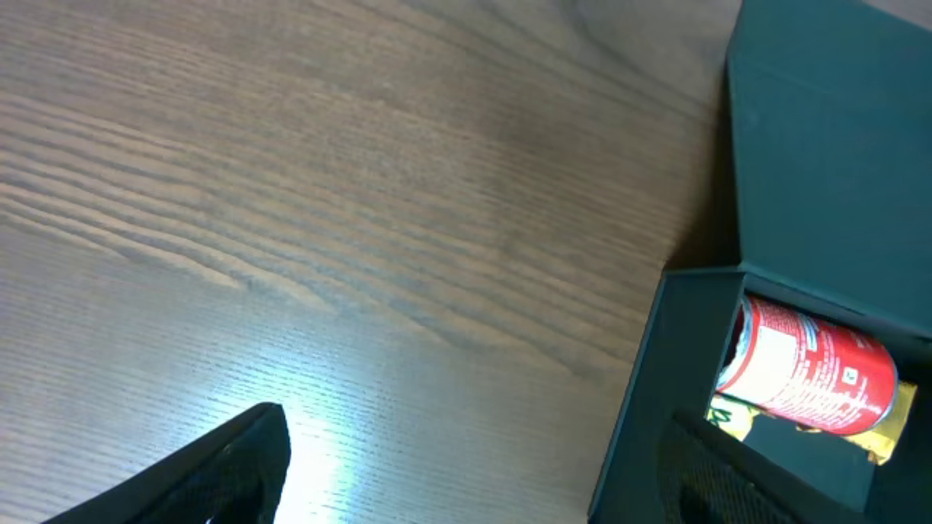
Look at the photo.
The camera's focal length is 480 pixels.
- Tell me the width of the can in the real world.
- ~2.4 inches
- Depth reading at the can?
- ~10.3 inches
